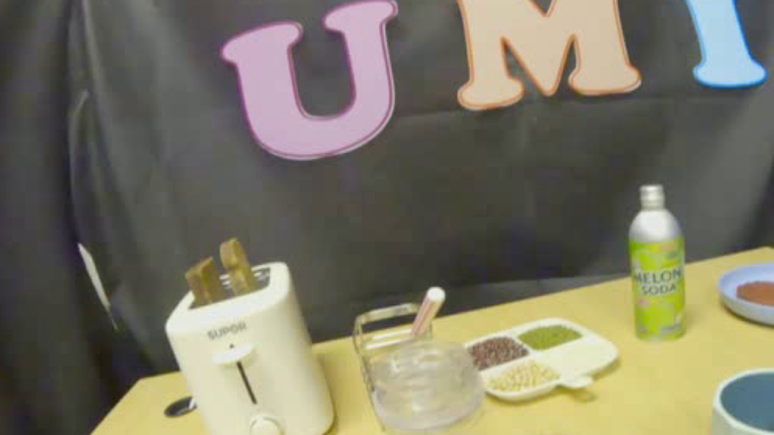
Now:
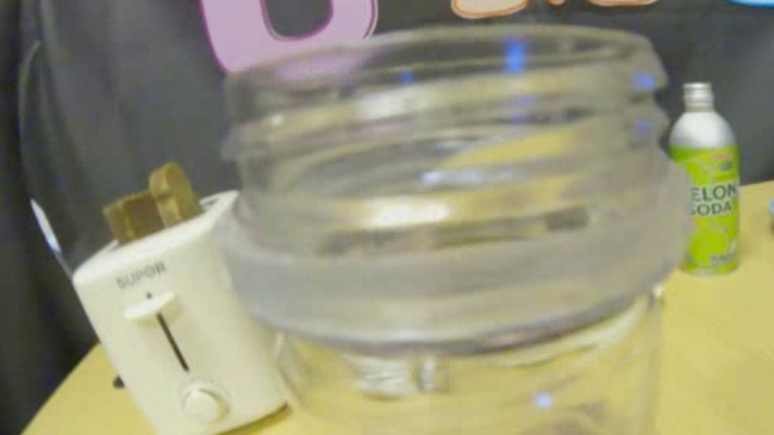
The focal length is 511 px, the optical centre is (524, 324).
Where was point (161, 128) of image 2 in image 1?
[203, 191]
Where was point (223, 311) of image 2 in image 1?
[289, 359]
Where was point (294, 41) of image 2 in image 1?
[321, 121]
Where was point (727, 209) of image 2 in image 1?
[673, 289]
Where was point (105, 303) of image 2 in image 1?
[196, 350]
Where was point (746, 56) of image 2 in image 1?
[716, 136]
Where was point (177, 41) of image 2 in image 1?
[216, 109]
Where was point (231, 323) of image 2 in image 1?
[293, 370]
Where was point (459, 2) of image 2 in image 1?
[464, 94]
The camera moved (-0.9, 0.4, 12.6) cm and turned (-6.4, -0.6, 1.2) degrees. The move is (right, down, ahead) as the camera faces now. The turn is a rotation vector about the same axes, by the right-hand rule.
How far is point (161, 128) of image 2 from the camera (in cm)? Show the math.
Match in image 1: (203, 191)
Lens distortion: too large to triangulate
Estimated depth ≈ 52.2 cm
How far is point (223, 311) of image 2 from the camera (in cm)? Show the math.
Match in image 1: (289, 359)
Lens distortion: too large to triangulate
Estimated depth ≈ 27.8 cm
